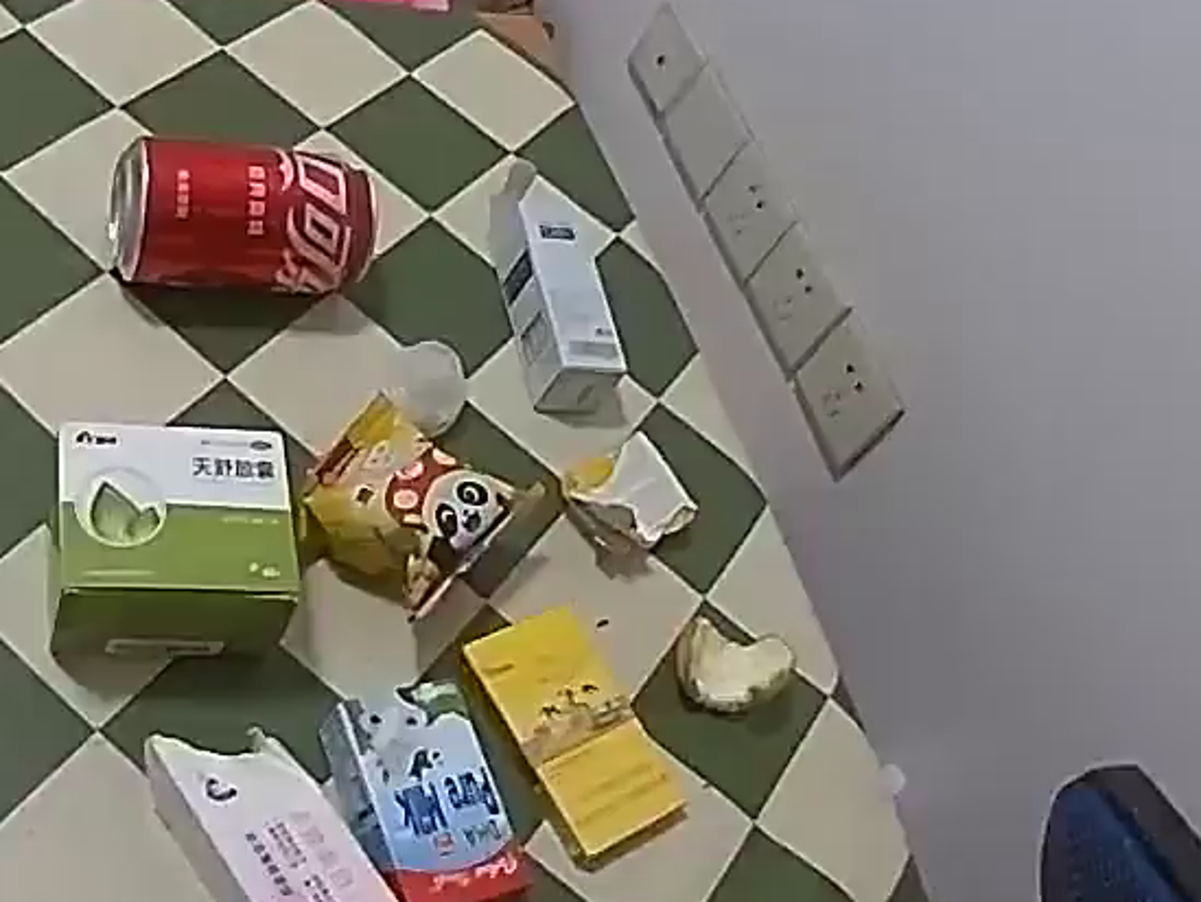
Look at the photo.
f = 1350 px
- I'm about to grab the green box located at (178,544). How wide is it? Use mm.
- Approximately 88mm.
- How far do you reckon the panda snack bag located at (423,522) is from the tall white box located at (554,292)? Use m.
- Approximately 0.160m.
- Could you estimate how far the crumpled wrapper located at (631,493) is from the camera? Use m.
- Approximately 0.611m.
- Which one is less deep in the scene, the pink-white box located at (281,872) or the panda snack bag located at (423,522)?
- The pink-white box.
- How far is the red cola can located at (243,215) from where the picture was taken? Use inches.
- Approximately 22.4in.
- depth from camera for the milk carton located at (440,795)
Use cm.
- Approximately 47.5cm.
